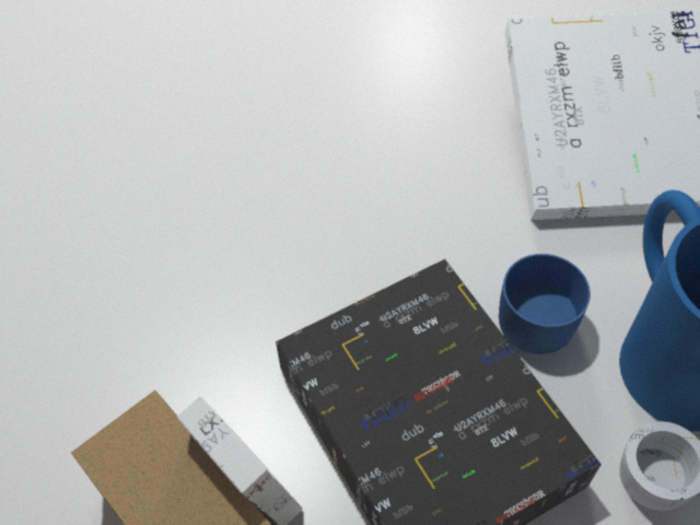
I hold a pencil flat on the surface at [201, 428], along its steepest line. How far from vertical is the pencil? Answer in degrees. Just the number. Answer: 80
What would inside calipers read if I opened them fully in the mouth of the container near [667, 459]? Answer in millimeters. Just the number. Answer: 28
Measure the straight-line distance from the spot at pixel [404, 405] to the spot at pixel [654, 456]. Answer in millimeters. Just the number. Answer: 124
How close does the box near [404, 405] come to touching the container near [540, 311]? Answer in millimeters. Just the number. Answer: 11
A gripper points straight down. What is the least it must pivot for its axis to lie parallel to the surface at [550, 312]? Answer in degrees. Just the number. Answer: 90
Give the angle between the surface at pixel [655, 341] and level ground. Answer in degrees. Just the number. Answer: 90
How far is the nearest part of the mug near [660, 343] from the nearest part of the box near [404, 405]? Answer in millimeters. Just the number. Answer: 48
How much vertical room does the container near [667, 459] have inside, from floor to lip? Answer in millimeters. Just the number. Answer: 18
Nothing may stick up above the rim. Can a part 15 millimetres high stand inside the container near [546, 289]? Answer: Yes.
